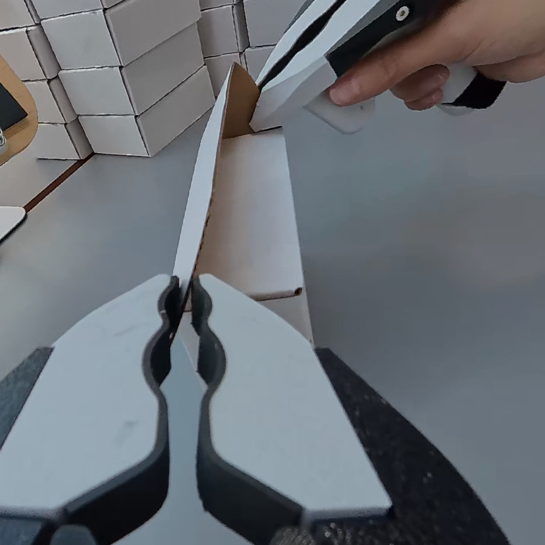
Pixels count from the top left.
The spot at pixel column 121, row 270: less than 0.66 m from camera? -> Yes.
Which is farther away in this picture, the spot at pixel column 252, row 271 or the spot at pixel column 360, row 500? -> The spot at pixel column 252, row 271.
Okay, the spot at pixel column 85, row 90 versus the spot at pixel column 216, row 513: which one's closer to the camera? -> The spot at pixel column 216, row 513.
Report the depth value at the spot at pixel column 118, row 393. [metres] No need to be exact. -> 0.08 m.
